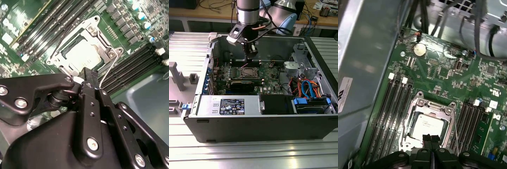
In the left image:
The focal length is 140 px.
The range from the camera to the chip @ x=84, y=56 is 8 inches.
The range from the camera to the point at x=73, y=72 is 9 inches.
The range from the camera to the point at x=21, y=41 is 8 inches.
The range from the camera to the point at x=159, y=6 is 7 inches.
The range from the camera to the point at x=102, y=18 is 7 inches.
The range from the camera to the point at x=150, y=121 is 7 inches.
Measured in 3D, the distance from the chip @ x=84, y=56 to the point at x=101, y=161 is 6 inches.
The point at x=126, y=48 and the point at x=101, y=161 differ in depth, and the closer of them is the point at x=101, y=161.
